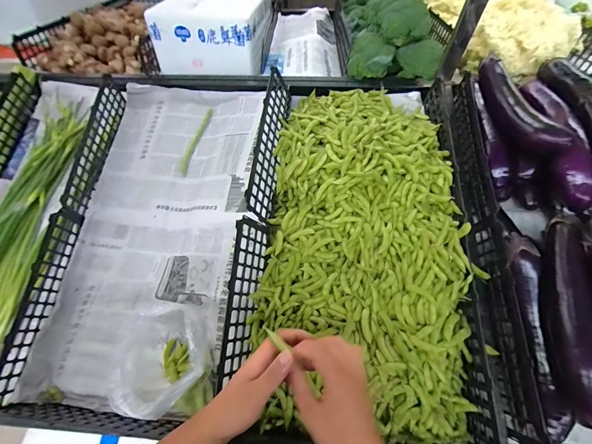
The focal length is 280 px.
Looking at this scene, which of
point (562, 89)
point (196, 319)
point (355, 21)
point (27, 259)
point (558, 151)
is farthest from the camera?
point (355, 21)

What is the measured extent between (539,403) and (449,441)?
148 millimetres

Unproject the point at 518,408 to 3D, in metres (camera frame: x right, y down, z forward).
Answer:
(0.369, 0.309, 0.462)

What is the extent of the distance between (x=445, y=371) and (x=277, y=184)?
474 mm

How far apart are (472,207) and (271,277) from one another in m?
0.461

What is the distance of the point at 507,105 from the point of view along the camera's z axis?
57.7cm

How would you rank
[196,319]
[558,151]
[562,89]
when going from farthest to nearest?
[562,89]
[558,151]
[196,319]

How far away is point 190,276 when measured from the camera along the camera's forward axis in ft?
1.936

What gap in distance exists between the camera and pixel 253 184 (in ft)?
1.713

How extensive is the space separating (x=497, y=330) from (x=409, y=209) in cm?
27.3

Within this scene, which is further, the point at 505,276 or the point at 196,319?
the point at 505,276

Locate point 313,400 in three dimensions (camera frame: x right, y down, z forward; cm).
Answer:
(1.9, 19.7, 30.7)

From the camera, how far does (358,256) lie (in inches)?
21.22

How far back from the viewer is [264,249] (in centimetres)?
56.4

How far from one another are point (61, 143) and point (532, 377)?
1145 mm

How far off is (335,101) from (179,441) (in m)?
0.709

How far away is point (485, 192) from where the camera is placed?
1.882 feet

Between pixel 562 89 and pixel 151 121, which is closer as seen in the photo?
pixel 562 89

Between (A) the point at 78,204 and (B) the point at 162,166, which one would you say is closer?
(A) the point at 78,204

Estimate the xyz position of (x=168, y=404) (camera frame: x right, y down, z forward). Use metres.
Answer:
(-0.183, 0.262, 0.401)

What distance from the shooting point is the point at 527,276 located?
18.22 inches

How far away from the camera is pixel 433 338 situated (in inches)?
18.13

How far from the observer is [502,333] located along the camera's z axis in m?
0.507
